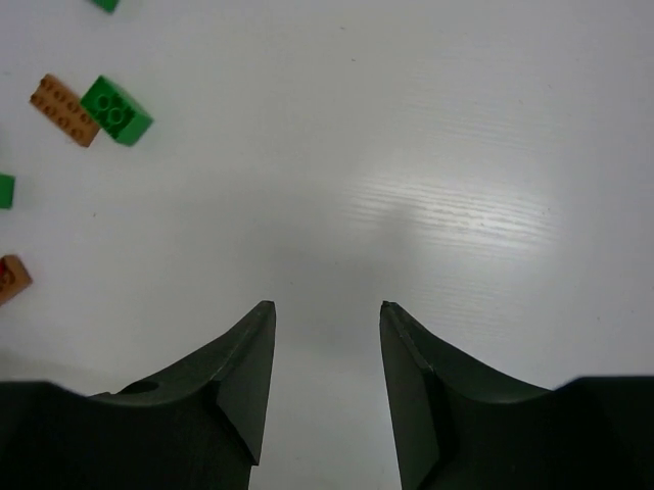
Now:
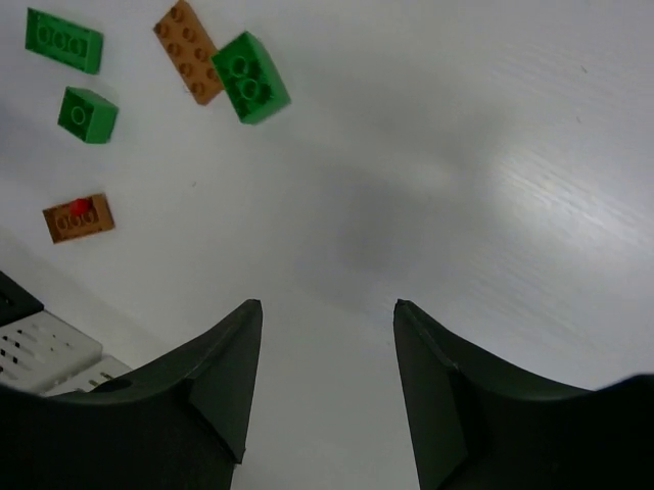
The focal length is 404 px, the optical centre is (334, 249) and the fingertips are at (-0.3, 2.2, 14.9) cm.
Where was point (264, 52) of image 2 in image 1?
[120, 88]
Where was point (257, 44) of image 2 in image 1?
[112, 83]
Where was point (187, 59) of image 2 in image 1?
[62, 114]
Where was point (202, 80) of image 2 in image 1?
[79, 125]
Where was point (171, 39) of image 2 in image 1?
[45, 103]
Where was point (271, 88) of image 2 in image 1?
[133, 110]
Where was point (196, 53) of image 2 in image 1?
[69, 107]
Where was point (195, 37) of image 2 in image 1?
[65, 95]
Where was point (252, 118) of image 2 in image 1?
[125, 138]
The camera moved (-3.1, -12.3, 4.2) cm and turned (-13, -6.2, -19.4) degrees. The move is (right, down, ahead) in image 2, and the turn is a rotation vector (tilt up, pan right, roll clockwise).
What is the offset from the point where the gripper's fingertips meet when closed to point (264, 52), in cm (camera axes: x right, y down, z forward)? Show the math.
Same point in image 1: (120, 88)
Lens distortion: small
Without the rotation = (120, 88) rotated by (13, 6.2, 19.4) degrees = (233, -84)
Parallax in y = -84 − 52 = -136 px
Pixels from centre = -84 − 249 = -333 px
Depth = (focal length × move down − pixels from centre × move ahead) / parallax = (404 × (-12.3) − (-333) × 4.2) / (-136) = (-4969.2 − (-1398.6)) / (-136) = -3570.6 / (-136) = 26.3 cm
Right of the camera ≈ -4.6 cm
Down from the camera ≈ -13.0 cm
Offset = (right, down, depth) − fingertips = (-4.6, -13.0, 26.3) − (-0.3, 2.2, 14.9) = (-4.3, -15.2, 11.4) cm
Would closing now pinch that exact spot? no
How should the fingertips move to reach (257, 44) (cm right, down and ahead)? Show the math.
Same point in image 1: (112, 83)
Lens distortion: small
Without the rotation = (112, 83) rotated by (13, 6.2, 19.4) degrees = (226, -92)
Parallax in y = -92 − 44 = -136 px
Pixels from centre = -92 − 249 = -341 px
Depth = (focal length × move down − pixels from centre × move ahead) / parallax = (404 × (-12.3) − (-341) × 4.2) / (-136) = (-4969.2 − (-1432.2)) / (-136) = -3537 / (-136) = 26.0 cm
Right of the camera ≈ -5.0 cm
Down from the camera ≈ -13.4 cm
Offset = (right, down, depth) − fingertips = (-5.0, -13.4, 26.0) − (-0.3, 2.2, 14.9) = (-4.7, -15.6, 11.1) cm
Would closing now pinch that exact spot? no
